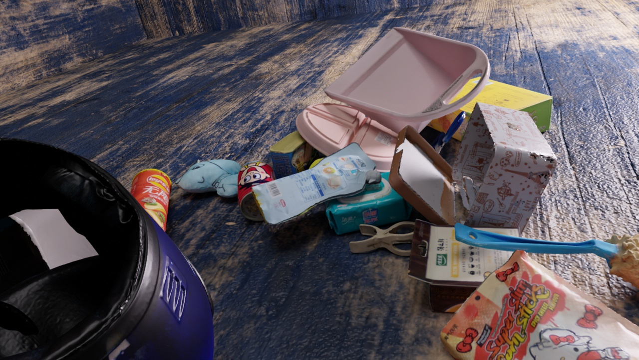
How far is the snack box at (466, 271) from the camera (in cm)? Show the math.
Edge pixels: (415, 221), (507, 261)
Real size ≈ 11.8 cm
Apparent size = √((507 − 415)² + (261 − 221)²) = 100 px
Focal length ≈ 460 px
Distance = focal length × real size / apparent size = 460 × 11.8 / 100 = 54.3 cm
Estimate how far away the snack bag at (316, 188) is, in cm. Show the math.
Edge pixels: (260, 209), (372, 160)
Real size ≈ 18.4 cm
Apparent size = √((372 − 260)² + (209 − 160)²) = 122 px
Distance = focal length × real size / apparent size = 460 × 18.4 / 122 = 69.4 cm
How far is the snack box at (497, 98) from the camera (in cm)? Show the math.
Edge pixels: (427, 125), (550, 125)
Real size ≈ 24.6 cm
Apparent size = 550 − 427 = 123 px
Distance = focal length × real size / apparent size = 460 × 24.6 / 123 = 92.0 cm
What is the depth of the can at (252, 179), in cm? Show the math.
Edge pixels: (261, 161), (246, 218)
Real size ≈ 9.9 cm
Apparent size = √((261 − 246)² + (218 − 161)²) = 59 px
Distance = focal length × real size / apparent size = 460 × 9.9 / 59 = 77.2 cm
